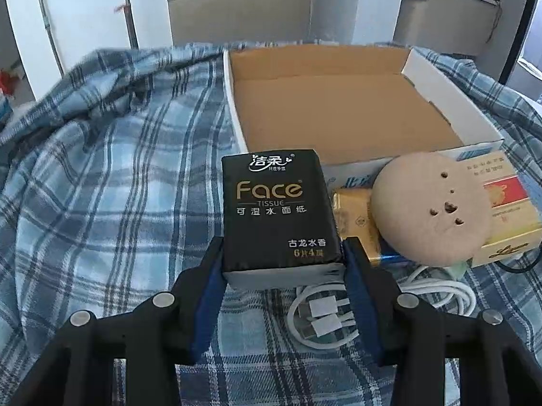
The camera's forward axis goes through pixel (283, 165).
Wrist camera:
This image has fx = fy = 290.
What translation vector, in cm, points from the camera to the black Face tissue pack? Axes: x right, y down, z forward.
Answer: -0.4, 1.8, 12.3
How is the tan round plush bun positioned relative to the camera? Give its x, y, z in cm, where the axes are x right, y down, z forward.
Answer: 8.8, 2.6, 16.1
